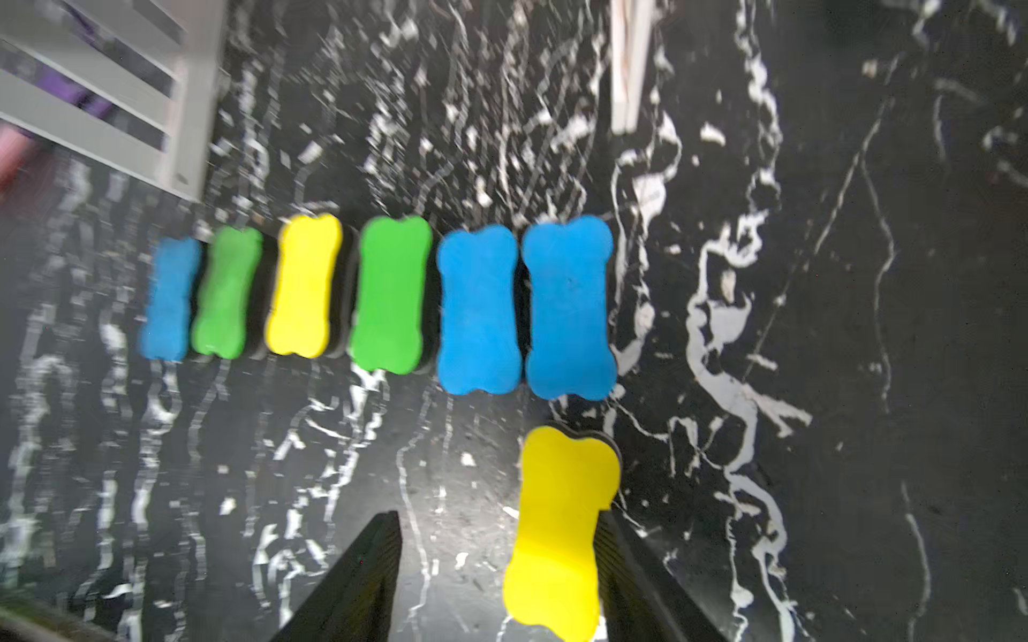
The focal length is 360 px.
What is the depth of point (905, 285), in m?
0.133
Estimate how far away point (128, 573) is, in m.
0.230
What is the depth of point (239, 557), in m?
0.206
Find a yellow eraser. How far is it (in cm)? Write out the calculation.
Pixel: (312, 237)
Endpoints: (294, 353), (312, 217)
Size in the image = sqrt((312 - 294)^2 + (353 - 217)^2) = 137 px
Actual size: about 6.9 cm
Distance = focal length * actual size / size in the image = 360 * 6.9 / 137 = 18.1 cm
